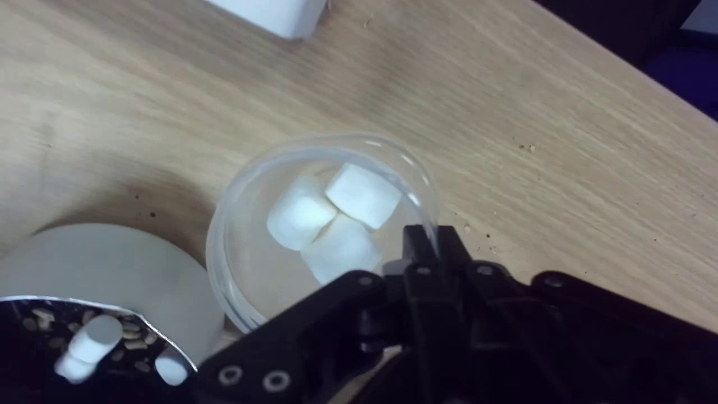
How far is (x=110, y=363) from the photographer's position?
0.35 metres

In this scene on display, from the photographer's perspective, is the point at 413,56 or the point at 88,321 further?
the point at 88,321

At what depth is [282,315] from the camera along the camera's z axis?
0.10m

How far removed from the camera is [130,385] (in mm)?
355

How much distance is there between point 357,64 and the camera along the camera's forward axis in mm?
248

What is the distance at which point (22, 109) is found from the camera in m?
0.24

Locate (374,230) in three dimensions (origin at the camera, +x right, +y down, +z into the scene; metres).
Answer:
(0.007, 0.012, 0.187)

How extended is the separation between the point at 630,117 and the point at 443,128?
0.430 ft

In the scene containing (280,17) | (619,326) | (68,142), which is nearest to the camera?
(619,326)

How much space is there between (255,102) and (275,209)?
3.87 inches

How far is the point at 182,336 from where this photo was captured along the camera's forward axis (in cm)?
25.7

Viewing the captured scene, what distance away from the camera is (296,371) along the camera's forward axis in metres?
0.09

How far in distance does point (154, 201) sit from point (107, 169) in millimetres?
34

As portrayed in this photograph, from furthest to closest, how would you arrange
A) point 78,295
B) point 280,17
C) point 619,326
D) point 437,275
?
point 78,295 > point 280,17 > point 437,275 > point 619,326

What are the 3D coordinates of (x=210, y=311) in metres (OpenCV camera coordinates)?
(-0.108, 0.078, 0.298)

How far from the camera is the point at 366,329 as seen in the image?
0.12 m

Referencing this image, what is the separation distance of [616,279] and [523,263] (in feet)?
0.30

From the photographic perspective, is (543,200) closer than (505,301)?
No

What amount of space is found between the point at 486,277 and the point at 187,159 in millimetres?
214

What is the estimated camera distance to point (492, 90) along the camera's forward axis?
264mm

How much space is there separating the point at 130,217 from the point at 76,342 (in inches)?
4.35

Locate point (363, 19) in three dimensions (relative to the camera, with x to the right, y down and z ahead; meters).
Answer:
(0.002, -0.106, 0.235)

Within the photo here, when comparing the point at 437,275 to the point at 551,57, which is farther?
the point at 551,57
